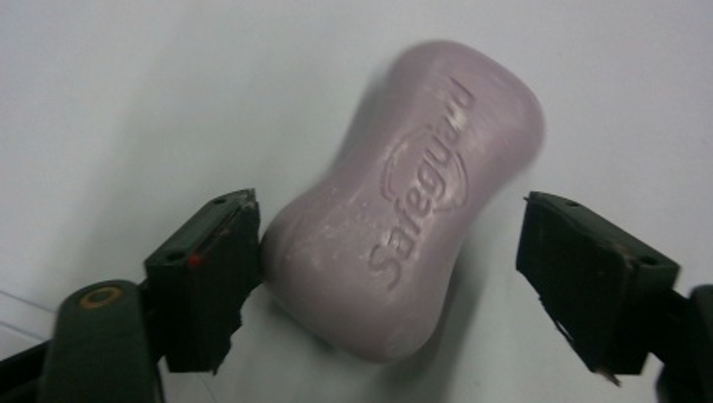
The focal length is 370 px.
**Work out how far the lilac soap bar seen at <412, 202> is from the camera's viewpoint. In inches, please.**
I'd say 3.7 in.

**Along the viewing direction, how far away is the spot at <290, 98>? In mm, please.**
Depth: 129 mm.

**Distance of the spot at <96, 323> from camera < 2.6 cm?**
no

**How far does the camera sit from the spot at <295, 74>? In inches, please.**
Approximately 5.1 in.

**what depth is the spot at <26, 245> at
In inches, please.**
Estimated at 4.4 in.

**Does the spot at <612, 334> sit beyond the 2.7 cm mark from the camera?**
yes

